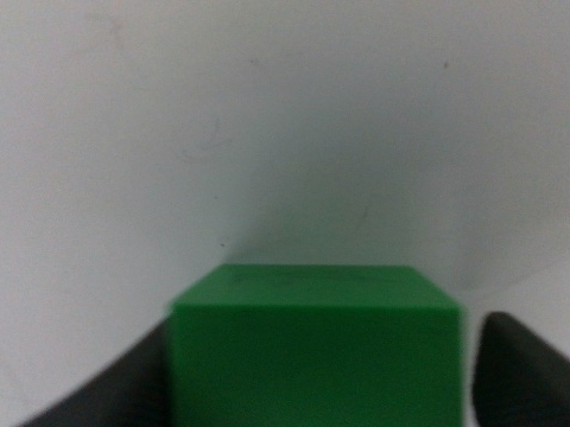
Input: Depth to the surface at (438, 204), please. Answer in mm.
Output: 131mm.
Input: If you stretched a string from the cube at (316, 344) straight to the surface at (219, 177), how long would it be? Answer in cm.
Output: 6.1cm.
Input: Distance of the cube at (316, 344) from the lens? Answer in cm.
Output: 8.3cm.
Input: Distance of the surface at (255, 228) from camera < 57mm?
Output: No.
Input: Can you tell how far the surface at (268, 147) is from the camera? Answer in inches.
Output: 5.2in.
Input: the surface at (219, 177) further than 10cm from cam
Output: Yes.
